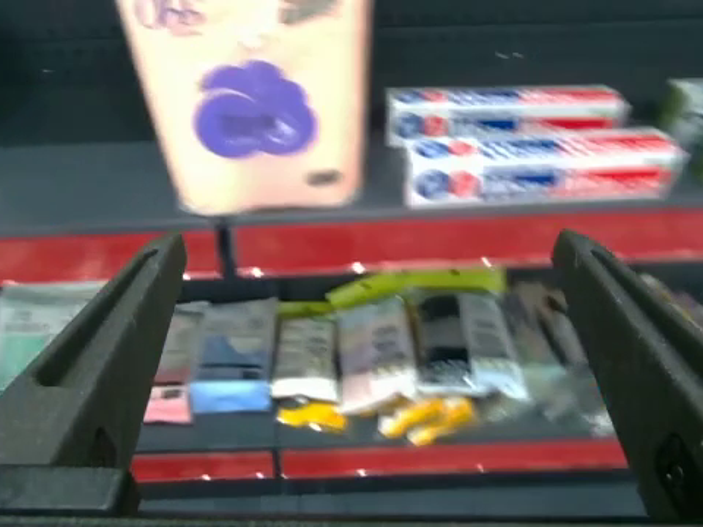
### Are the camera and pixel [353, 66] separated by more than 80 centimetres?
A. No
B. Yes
A

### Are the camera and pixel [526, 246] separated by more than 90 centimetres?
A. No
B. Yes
A

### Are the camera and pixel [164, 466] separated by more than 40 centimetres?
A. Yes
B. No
A

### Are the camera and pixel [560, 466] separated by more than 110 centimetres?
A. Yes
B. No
B

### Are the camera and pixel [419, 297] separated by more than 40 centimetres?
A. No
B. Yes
B

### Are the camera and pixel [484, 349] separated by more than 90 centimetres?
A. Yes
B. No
B

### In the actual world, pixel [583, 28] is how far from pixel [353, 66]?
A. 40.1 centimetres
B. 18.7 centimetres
A

